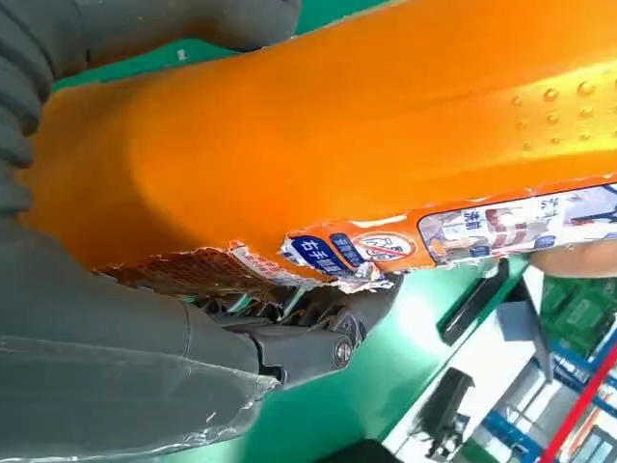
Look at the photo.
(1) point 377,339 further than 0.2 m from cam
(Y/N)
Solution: Y
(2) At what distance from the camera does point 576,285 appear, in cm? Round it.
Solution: 229 cm
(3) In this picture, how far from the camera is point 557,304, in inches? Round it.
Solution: 91 in
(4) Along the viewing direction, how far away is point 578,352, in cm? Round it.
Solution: 219 cm
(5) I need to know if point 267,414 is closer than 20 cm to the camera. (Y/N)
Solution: N
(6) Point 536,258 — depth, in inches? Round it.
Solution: 29 in
